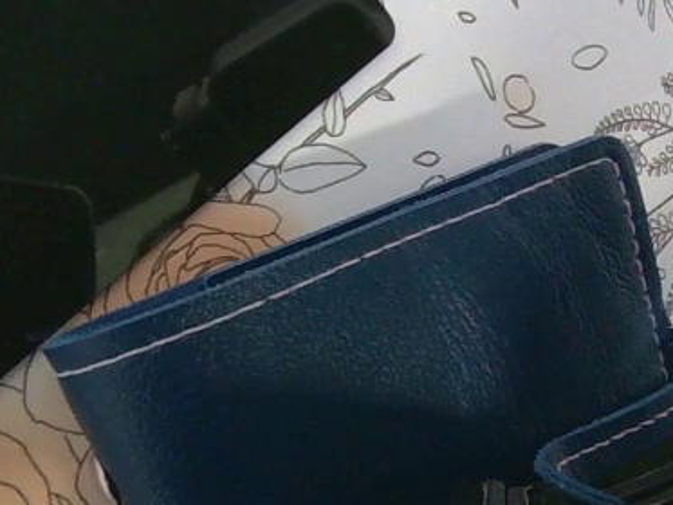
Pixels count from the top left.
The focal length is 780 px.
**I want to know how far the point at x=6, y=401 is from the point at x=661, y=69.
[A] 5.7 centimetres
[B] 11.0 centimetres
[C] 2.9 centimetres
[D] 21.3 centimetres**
[B]

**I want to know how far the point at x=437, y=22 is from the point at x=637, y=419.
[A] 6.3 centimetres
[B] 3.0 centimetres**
[A]

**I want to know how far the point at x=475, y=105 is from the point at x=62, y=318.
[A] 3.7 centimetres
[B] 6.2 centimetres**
[B]

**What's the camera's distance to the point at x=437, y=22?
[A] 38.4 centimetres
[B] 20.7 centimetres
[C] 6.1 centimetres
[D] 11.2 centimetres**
[D]

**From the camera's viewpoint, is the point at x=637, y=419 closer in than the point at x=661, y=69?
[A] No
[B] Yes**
[B]

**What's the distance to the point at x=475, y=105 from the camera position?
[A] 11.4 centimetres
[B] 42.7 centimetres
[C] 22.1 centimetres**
[A]

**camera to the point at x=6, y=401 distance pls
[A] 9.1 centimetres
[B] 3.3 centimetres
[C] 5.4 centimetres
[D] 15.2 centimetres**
[A]

